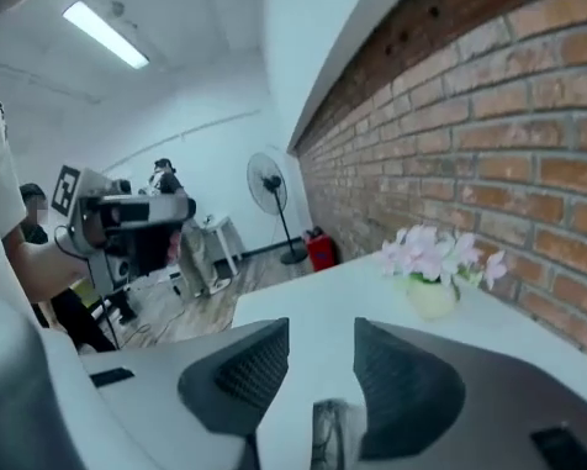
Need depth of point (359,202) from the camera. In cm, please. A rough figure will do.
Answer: 89
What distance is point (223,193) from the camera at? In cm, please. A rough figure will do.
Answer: 261
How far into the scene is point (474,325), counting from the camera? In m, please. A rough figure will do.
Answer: 0.24
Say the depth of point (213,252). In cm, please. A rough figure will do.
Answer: 272
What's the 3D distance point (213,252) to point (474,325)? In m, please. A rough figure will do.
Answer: 2.91
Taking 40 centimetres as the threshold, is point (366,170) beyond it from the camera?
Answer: yes
